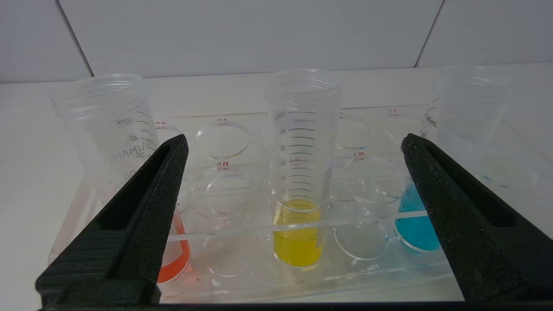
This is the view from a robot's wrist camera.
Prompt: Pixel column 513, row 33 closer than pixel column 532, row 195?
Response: No

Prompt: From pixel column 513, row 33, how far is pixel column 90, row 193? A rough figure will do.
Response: 476mm

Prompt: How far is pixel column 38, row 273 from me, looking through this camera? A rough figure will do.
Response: 174mm

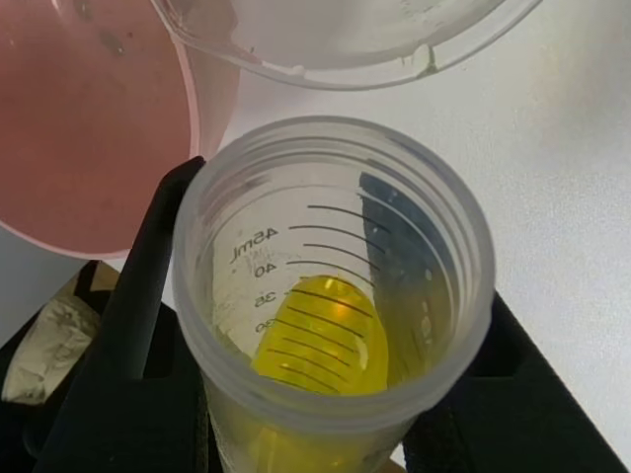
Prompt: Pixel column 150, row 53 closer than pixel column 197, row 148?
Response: No

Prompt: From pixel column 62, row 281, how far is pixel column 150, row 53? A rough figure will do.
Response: 614mm

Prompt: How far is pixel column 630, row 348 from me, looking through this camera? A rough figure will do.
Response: 253mm

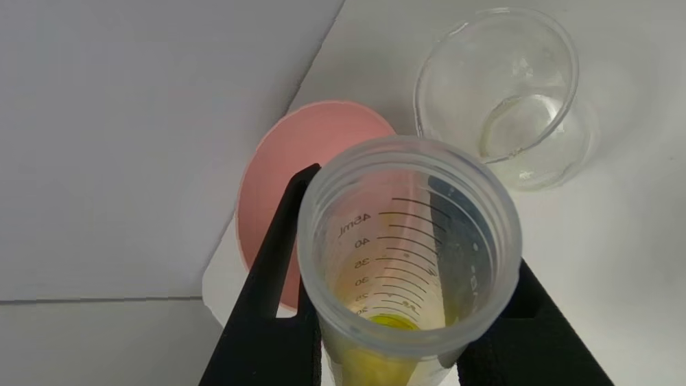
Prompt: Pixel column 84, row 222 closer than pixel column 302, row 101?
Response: Yes

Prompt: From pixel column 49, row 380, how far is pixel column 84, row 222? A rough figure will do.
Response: 161mm

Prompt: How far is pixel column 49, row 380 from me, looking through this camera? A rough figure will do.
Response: 383mm

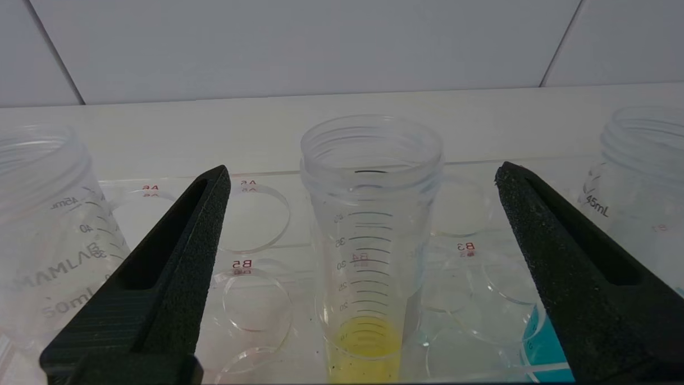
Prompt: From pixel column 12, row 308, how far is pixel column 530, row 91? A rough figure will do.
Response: 373mm

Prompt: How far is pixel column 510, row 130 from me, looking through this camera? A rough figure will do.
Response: 270mm

